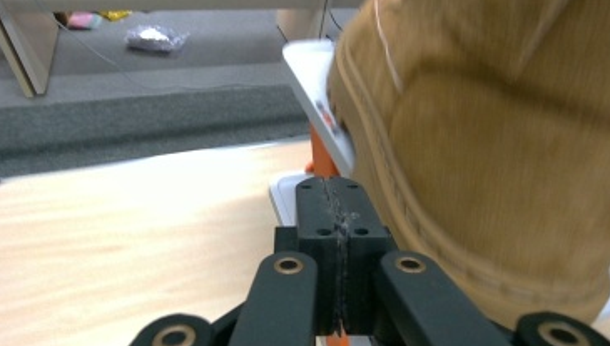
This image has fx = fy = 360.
Which is further into the scene, the point at (183, 288) or the point at (174, 29)?
I think the point at (174, 29).
How far is it from the point at (174, 29) over to the point at (294, 162)?
That's roughly 1.78 m.
Camera distance of the point at (294, 162)?
About 0.45 m from the camera.
Tell me how far into the scene the point at (107, 39) sits, measured from the camera.
Maybe 1.77 m.
Give me the direct distance from the point at (107, 39) to the point at (122, 311).
Roughly 1.85 m.
What depth would a depth sensor at the camera report for the point at (144, 34)?
Approximately 1.75 m.
For this image, determine the depth of the point at (122, 311).
Close to 0.30 m.
